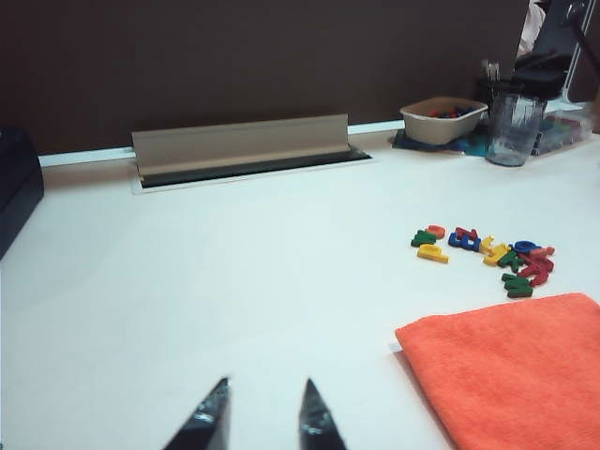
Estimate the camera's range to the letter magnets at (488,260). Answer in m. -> 0.44
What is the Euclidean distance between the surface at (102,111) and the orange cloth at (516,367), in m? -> 0.64
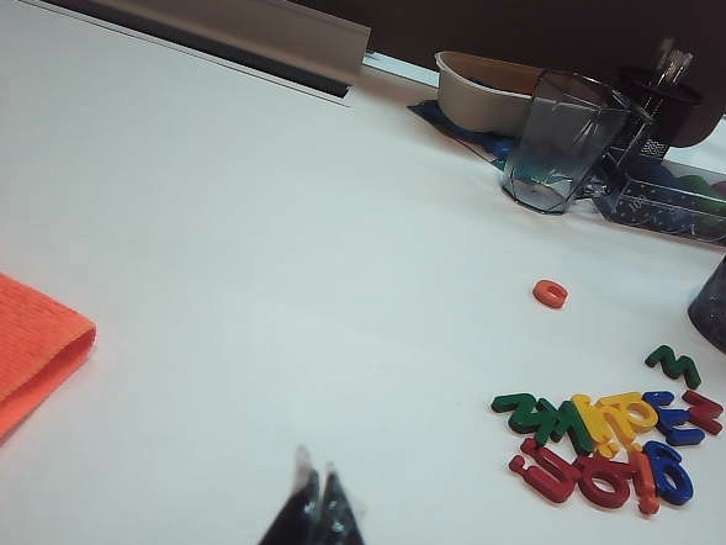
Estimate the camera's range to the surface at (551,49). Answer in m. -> 0.63
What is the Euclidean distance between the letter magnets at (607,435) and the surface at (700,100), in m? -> 0.44
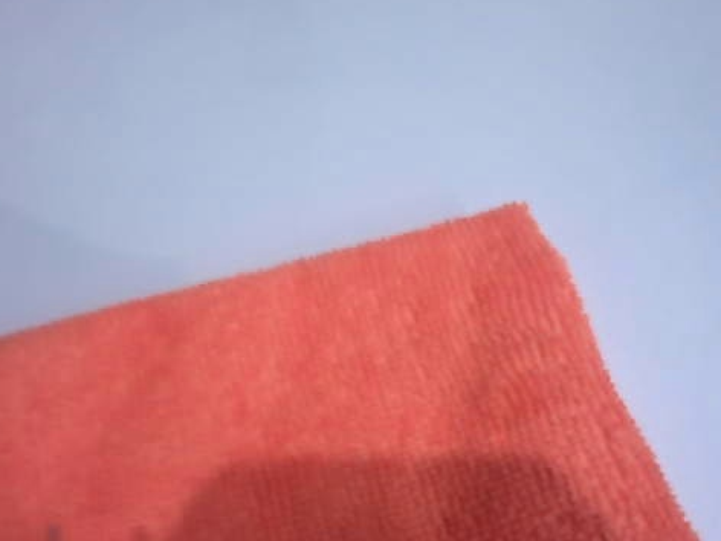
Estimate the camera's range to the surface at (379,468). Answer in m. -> 0.14
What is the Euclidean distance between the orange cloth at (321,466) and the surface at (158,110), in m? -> 0.12
